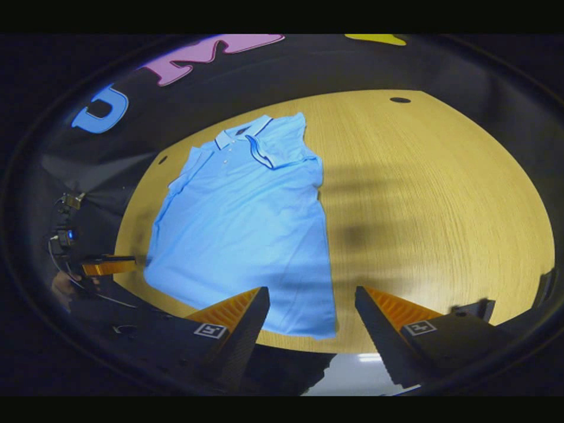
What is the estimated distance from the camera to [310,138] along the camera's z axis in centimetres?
36.3

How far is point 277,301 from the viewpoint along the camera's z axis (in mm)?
206

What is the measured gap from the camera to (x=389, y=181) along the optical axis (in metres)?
0.250

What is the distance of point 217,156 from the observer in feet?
1.497

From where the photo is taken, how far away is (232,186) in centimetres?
35.7

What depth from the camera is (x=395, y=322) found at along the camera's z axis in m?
0.072

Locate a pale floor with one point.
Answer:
[343, 371]

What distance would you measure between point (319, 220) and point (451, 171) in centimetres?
24.0

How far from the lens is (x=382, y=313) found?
86 millimetres

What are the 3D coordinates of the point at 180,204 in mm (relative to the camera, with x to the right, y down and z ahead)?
(-239, -23, 414)

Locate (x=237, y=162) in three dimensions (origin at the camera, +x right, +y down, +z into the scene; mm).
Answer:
(-97, -120, 404)

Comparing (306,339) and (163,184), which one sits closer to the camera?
(306,339)

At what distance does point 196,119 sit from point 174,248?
1.736 ft

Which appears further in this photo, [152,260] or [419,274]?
[152,260]

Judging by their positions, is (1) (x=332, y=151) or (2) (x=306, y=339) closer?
(2) (x=306, y=339)

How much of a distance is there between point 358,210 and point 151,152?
2.970 ft

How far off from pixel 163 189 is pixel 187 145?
213 mm

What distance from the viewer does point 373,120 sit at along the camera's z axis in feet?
1.115
